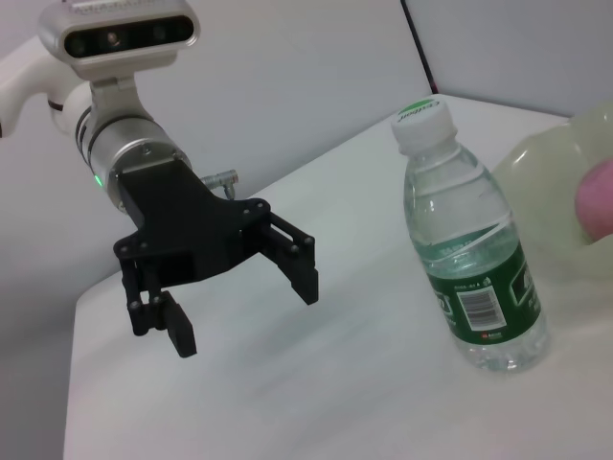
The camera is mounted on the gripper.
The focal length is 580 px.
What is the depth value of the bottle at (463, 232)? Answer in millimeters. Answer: 326 mm
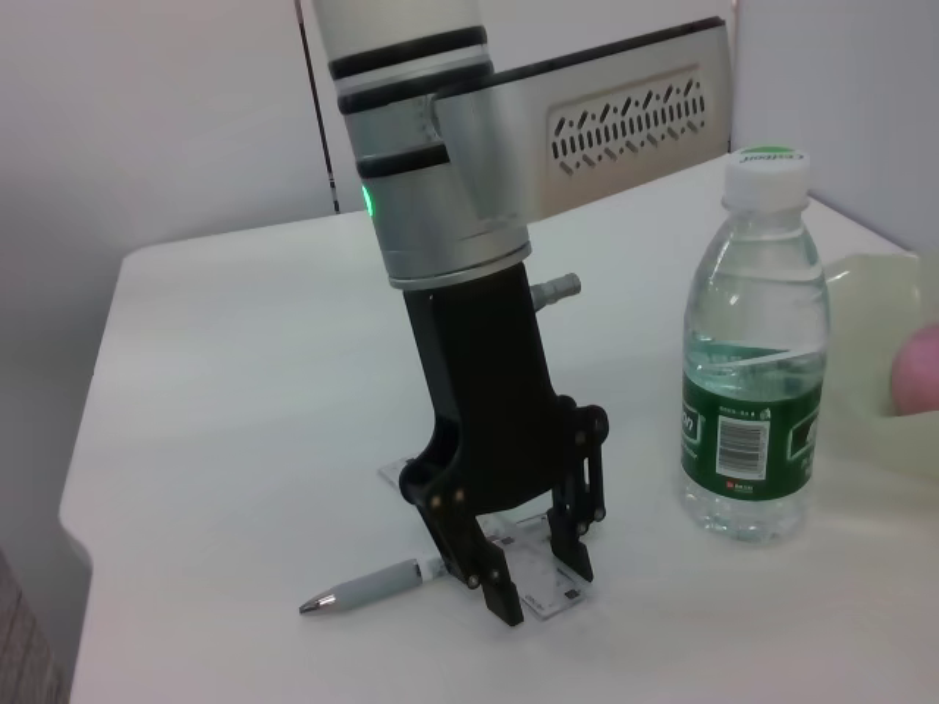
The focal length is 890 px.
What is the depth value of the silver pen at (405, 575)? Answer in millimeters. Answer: 402 mm
